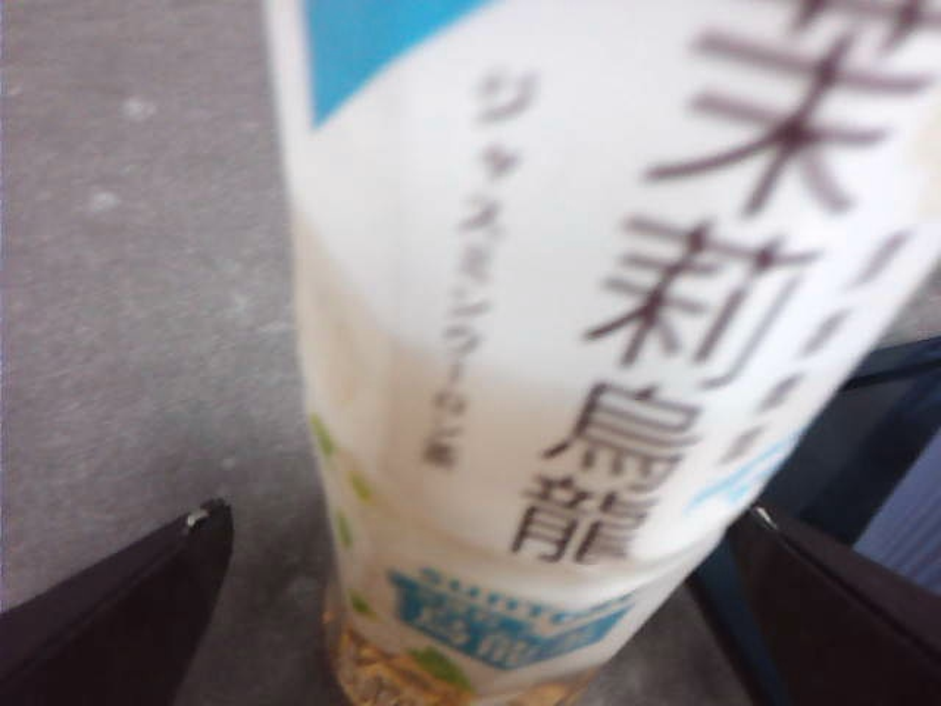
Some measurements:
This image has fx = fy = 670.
gripper tip distance to the bottle at (606, 236): 3 inches
